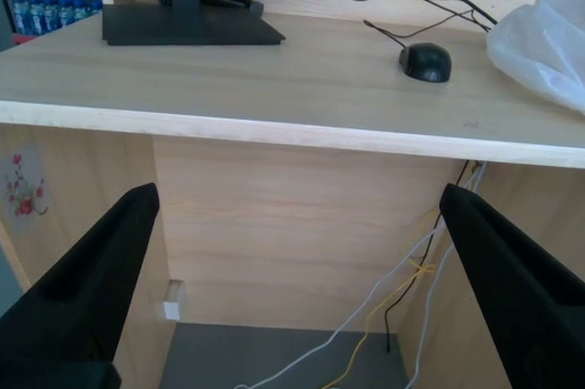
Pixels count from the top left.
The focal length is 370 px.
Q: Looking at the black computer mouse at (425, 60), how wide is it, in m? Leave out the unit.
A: 0.053
